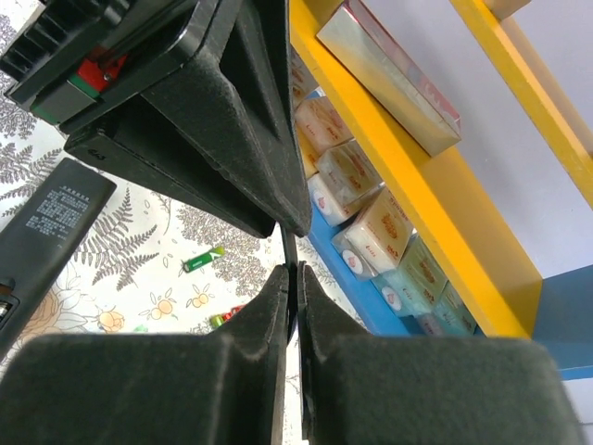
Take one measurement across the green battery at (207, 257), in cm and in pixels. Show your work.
Real span ~ 4.4 cm
Opposite edges: (183, 269), (223, 250)
Span in the image = sqrt((223 - 183)**2 + (269 - 250)**2) = 44 px
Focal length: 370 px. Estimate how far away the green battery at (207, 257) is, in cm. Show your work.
Depth = focal length * real span / span in the image = 370 * 4.4 / 44 = 37.0 cm
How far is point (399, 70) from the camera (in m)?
0.38
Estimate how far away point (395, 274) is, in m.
0.44
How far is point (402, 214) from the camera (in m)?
0.48
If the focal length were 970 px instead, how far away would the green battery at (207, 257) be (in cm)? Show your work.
Depth = focal length * real span / span in the image = 970 * 4.4 / 44 = 97.0 cm
